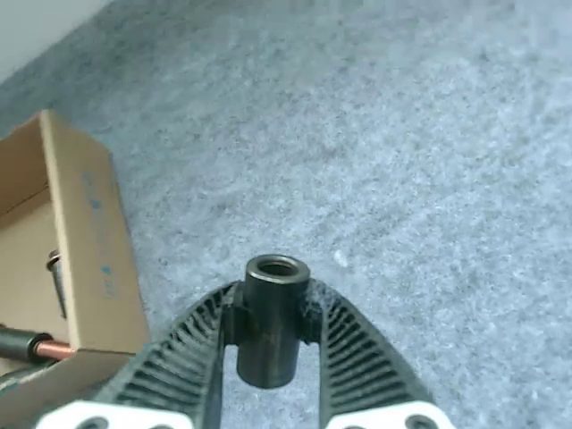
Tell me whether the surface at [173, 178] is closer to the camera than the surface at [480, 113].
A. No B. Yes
A
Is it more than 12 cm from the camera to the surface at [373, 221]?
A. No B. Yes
B
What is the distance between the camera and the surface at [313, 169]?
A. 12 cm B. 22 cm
B
